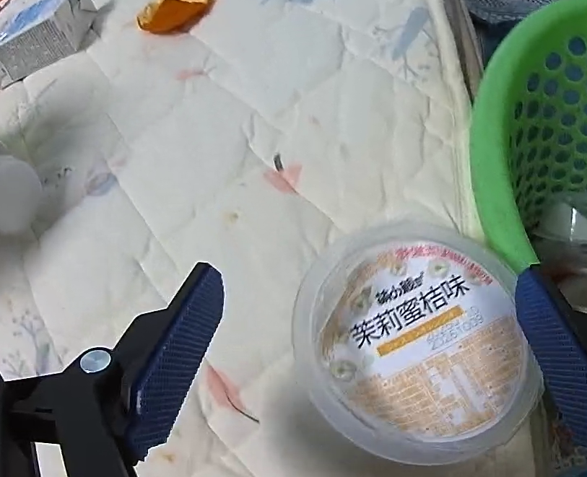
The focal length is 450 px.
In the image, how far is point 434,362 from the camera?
13.5 centimetres

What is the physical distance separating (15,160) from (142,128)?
0.079 metres

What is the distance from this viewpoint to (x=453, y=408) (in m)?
0.126

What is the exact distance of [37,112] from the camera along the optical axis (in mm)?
293

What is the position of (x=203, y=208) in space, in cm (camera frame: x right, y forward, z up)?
(-4.1, 20.1, 1.3)

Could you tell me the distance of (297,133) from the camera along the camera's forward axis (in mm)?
205

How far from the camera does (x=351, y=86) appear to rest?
0.686 ft

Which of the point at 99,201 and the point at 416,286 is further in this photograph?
the point at 99,201

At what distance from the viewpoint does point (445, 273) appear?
144 millimetres

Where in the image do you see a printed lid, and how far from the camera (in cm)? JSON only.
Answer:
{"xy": [424, 343], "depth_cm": 13.8}

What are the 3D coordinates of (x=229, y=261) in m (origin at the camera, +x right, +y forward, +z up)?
(-0.027, 0.183, -0.010)

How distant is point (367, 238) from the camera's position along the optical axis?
6.26 inches

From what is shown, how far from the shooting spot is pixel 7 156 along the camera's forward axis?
210 mm

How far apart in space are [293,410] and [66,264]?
0.453 feet

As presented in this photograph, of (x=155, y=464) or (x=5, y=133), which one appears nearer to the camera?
(x=155, y=464)

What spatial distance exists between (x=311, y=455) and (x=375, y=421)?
26 millimetres

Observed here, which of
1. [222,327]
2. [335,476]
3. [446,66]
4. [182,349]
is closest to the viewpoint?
[182,349]

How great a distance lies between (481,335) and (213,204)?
126mm
